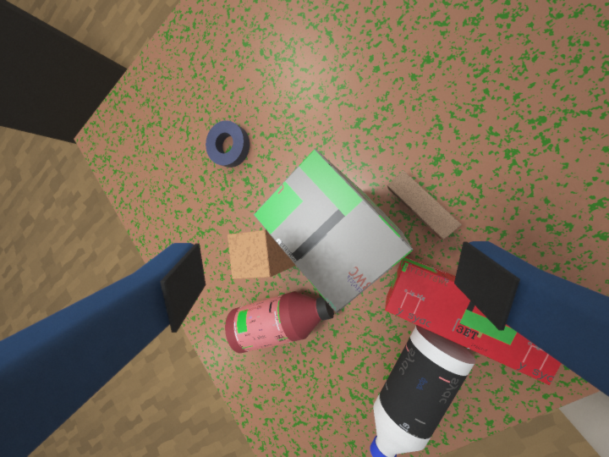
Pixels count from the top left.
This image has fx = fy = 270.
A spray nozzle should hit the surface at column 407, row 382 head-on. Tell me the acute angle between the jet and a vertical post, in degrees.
About 38°
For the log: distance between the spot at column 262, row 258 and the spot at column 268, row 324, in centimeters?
About 11.1 cm
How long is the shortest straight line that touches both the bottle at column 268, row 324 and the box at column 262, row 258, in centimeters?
About 3.7 cm
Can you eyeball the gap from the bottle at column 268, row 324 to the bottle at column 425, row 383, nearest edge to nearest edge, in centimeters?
About 9.2 cm
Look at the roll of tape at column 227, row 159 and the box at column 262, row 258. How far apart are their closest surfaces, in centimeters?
About 11.9 cm
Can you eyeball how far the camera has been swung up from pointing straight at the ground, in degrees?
About 19°
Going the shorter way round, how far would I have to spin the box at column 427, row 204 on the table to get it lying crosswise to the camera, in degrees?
About 46°
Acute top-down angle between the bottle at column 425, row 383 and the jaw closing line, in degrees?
About 65°
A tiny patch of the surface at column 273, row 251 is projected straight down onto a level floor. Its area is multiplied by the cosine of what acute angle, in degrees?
About 90°
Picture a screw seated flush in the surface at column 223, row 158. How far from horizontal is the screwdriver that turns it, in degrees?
About 90°
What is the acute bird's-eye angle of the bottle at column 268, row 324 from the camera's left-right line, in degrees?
About 20°
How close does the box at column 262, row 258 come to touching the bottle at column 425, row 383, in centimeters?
About 16.6 cm
